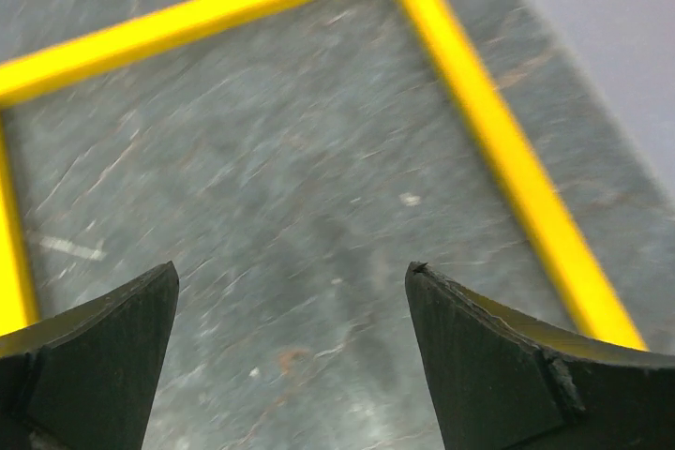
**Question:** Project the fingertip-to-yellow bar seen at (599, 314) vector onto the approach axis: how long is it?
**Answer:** around 2.4 centimetres

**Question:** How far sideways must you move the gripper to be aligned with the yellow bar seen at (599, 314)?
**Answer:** 17.5 centimetres to the right

